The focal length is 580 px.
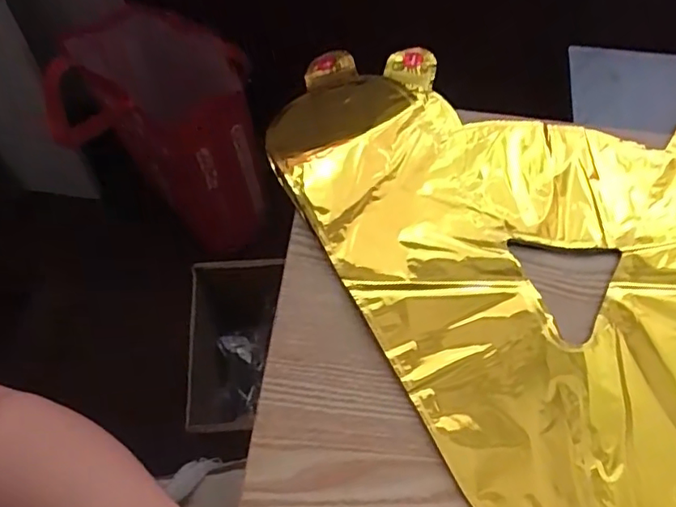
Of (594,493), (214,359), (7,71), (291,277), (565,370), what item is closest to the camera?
(594,493)

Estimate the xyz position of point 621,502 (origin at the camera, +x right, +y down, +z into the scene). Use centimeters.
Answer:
(15.3, 13.4, 29.4)

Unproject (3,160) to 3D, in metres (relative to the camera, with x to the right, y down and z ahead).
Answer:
(-0.722, -0.200, 1.329)

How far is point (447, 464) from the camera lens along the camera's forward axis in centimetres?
31.1

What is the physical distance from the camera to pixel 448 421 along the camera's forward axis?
1.046 feet

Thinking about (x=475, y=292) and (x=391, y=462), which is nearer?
(x=391, y=462)

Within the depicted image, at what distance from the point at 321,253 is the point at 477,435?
0.144m

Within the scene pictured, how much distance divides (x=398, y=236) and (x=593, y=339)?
0.136 metres

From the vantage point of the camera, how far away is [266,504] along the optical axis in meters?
0.305

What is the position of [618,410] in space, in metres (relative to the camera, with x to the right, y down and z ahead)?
(0.163, 0.091, 0.318)

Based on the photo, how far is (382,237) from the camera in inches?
14.36

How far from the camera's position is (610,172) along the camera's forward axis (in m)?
0.386

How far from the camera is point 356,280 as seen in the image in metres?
0.355

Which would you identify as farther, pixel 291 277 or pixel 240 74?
pixel 240 74

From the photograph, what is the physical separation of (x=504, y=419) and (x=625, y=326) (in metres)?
0.099

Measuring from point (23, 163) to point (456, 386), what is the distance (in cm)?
123.9

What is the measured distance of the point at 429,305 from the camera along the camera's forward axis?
0.351 m

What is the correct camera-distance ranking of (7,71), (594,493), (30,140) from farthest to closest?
(30,140), (7,71), (594,493)

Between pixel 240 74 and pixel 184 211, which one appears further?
pixel 184 211

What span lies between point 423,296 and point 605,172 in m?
0.159

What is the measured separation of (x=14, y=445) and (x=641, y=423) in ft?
1.111

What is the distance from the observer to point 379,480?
12.19 inches

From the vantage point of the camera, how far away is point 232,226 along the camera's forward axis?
130.2 cm
